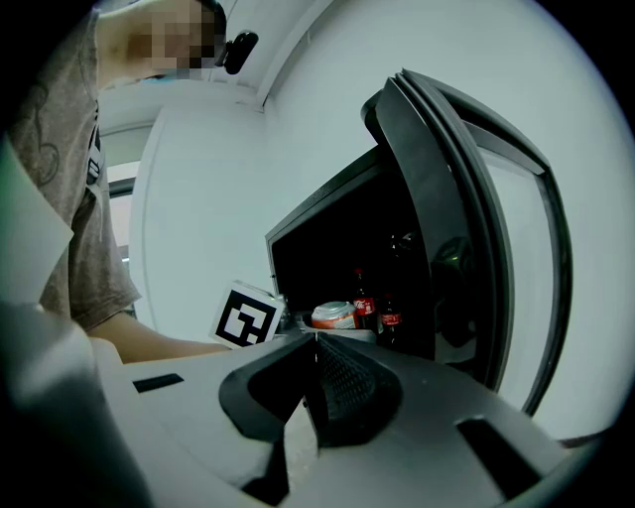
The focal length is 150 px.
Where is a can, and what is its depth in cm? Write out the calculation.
Location: (332, 316)
Edges: (310, 316), (353, 314)
Apparent size = √((353 - 310)² + (316 - 314)²) = 43 px
True size ≈ 5.8 cm
Depth = focal length × true size / apparent size = 150 × 5.8 / 43 = 20.2 cm
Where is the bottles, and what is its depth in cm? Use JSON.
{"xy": [364, 297], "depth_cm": 38.4}
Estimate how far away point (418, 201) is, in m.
0.077
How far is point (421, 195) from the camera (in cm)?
7.4
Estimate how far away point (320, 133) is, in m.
0.685
